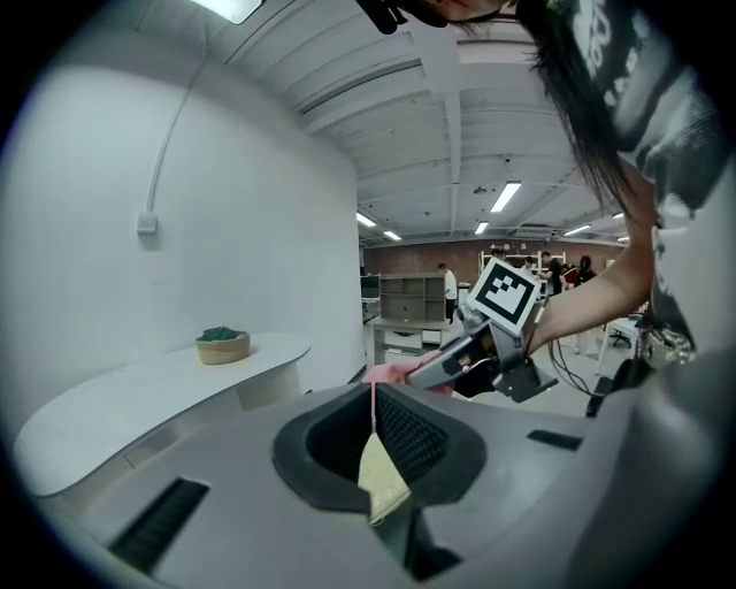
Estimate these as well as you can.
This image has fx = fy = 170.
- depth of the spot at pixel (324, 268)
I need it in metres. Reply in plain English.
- About 1.59 metres from the camera.
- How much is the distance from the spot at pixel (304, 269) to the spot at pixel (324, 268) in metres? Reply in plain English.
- About 0.27 metres, straight-line.
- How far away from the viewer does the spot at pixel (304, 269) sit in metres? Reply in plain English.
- 1.35 metres from the camera.
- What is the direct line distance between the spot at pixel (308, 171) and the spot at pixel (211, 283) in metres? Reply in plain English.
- Roughly 1.25 metres.
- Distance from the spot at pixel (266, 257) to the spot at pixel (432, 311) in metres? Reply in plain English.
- About 1.92 metres, straight-line.
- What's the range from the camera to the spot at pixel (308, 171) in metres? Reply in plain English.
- It's roughly 1.32 metres from the lens.
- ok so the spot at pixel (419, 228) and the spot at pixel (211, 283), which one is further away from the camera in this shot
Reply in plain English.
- The spot at pixel (419, 228) is the farther one.
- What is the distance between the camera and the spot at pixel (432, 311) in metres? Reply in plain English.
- Depth: 2.13 metres.
